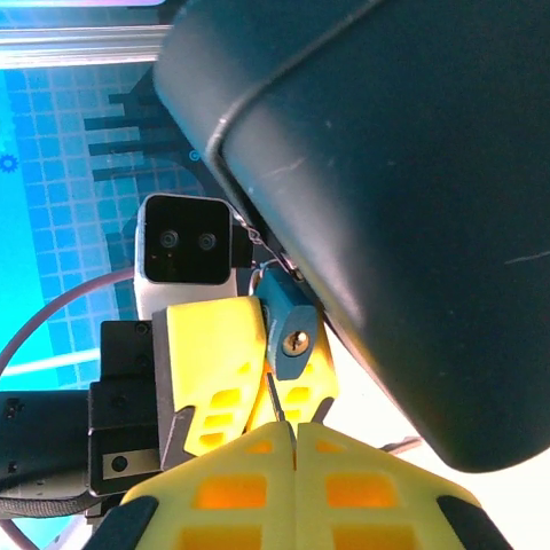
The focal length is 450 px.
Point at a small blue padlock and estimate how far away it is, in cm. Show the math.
Pixel: (289, 312)
Edge pixels: (266, 327), (317, 317)
Apparent span = sqrt((317 - 266)^2 + (327 - 317)^2) = 52 px
Actual span ≈ 1.5 cm
Depth = focal length * actual span / apparent span = 450 * 1.5 / 52 = 13.0 cm
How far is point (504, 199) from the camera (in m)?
0.074
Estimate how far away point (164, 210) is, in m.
0.207
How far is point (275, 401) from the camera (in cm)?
14.2
